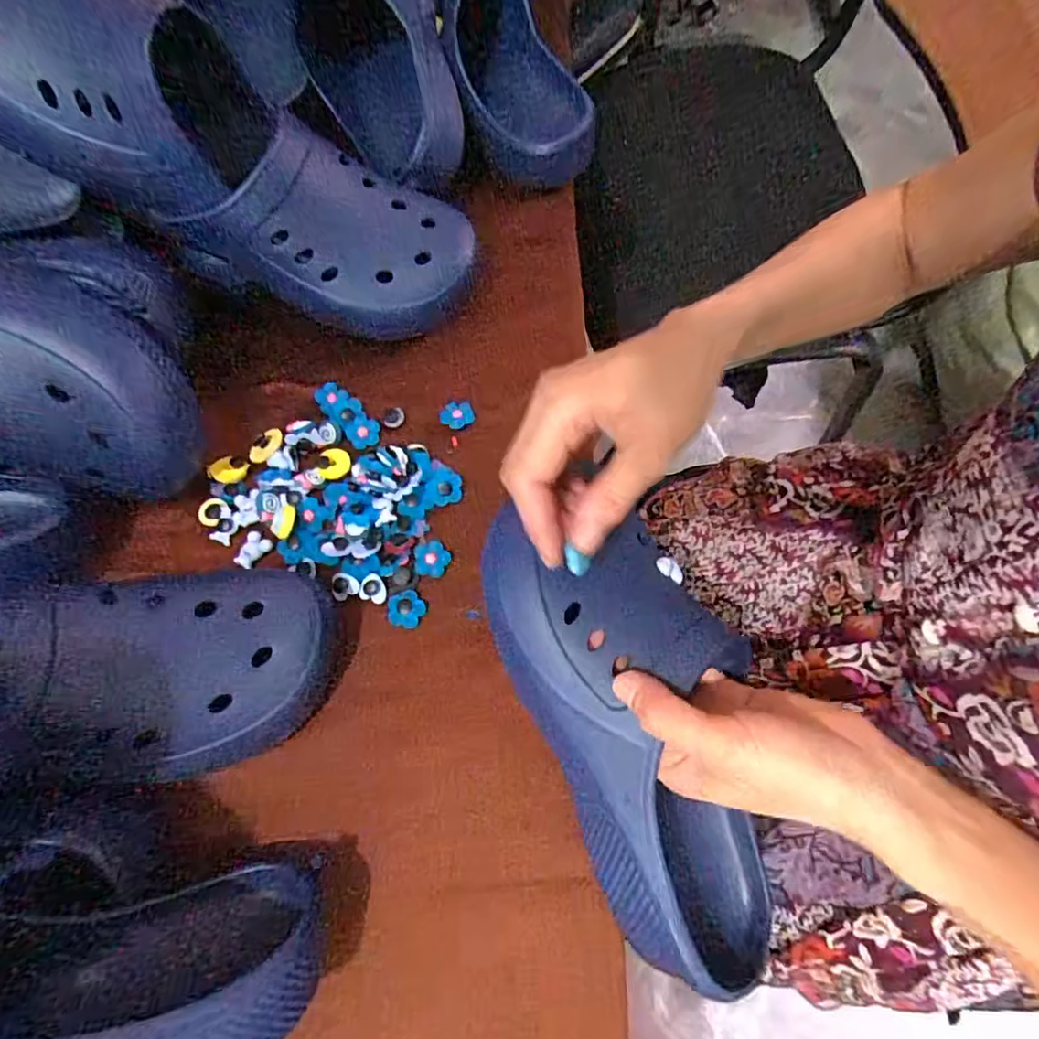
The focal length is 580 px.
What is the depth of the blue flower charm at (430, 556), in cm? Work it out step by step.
Edge pixels: (432, 539), (432, 578)
True size ~ 2.7 cm
Apparent size = 578 - 539 = 39 px
Distance = focal length * true size / apparent size = 580 * 2.7 / 39 = 40.2 cm
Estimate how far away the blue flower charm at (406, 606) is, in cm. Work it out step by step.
Edge pixels: (386, 608), (427, 608)
True size ~ 2.7 cm
Apparent size = 427 - 386 = 41 px
Distance = focal length * true size / apparent size = 580 * 2.7 / 41 = 38.2 cm
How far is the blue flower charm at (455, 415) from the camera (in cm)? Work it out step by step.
Edge pixels: (438, 415), (475, 415)
True size ~ 2.7 cm
Apparent size = 475 - 438 = 37 px
Distance = focal length * true size / apparent size = 580 * 2.7 / 37 = 42.3 cm
